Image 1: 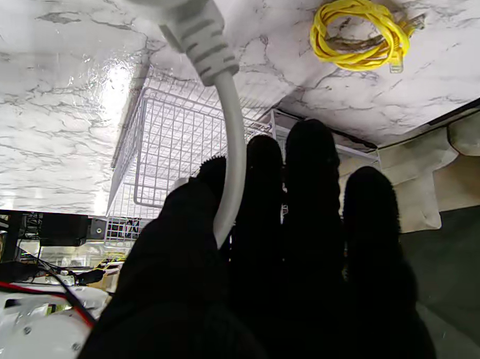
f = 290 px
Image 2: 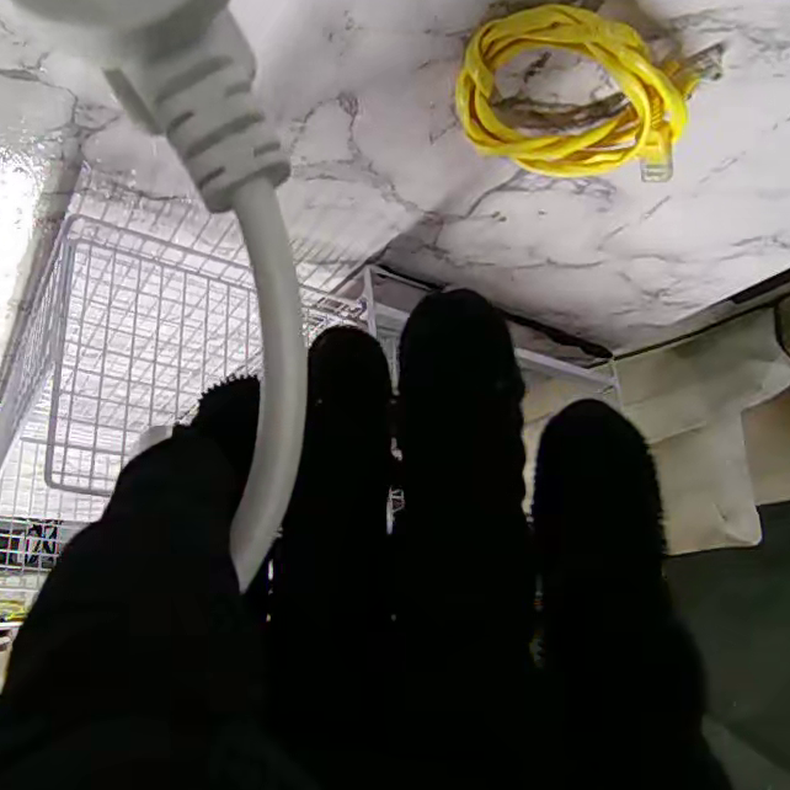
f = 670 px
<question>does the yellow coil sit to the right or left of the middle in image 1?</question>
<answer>right</answer>
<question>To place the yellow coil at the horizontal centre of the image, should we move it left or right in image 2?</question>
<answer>left</answer>
